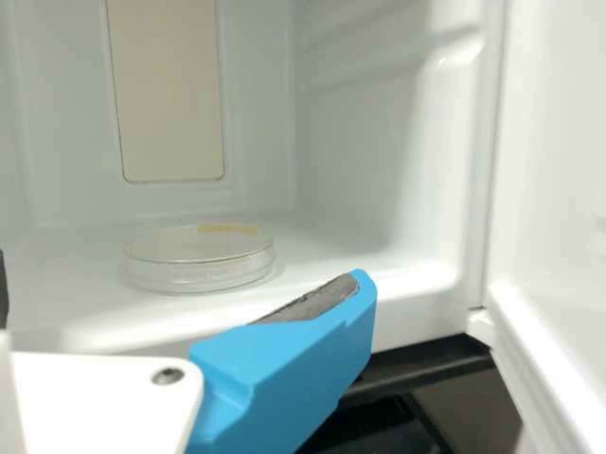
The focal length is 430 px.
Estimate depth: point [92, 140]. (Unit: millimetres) That's 431 millimetres.
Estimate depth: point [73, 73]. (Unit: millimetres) That's 415 millimetres.
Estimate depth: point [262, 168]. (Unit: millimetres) That's 492 millimetres.
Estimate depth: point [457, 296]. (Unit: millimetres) That's 258 millimetres.
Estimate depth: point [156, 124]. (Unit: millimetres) That's 441 millimetres.
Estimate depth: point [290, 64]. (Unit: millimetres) That's 467 millimetres.
